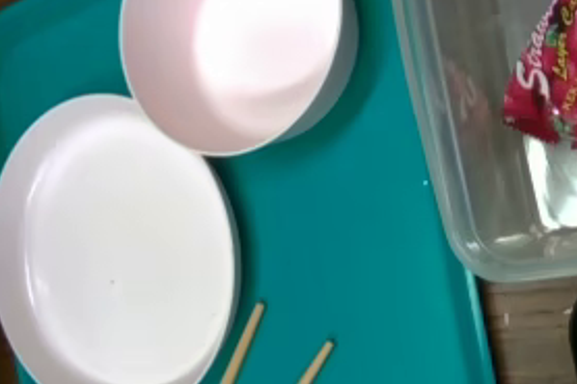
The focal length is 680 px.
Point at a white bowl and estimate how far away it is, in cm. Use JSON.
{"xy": [237, 11], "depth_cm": 34.3}
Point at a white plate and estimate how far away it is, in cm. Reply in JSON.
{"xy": [113, 260], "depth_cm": 40.6}
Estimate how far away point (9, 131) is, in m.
0.434
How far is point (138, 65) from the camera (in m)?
0.332
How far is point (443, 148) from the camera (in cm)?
21.6
